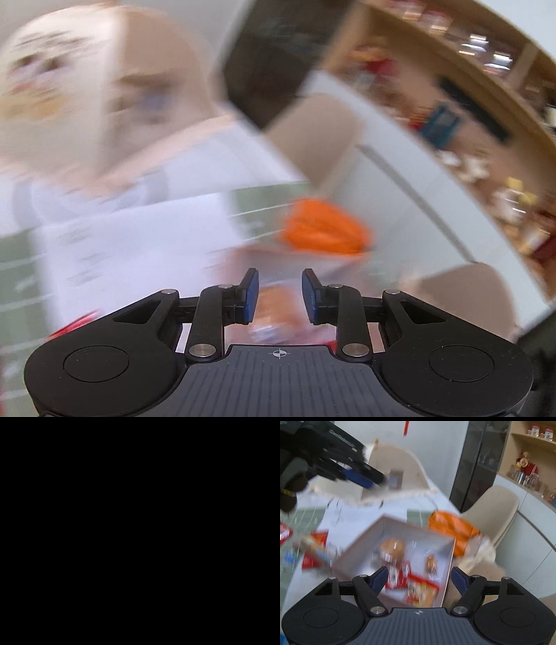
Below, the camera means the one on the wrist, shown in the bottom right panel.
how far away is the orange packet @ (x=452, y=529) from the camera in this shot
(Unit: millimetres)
367 mm
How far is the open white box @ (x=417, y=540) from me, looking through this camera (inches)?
14.1 in
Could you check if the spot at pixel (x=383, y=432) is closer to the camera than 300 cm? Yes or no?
Yes
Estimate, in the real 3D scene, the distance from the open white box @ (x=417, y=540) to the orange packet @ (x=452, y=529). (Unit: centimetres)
9.7 cm
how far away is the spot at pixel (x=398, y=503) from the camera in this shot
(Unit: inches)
22.3 in
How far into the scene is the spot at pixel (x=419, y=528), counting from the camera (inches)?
13.4 in
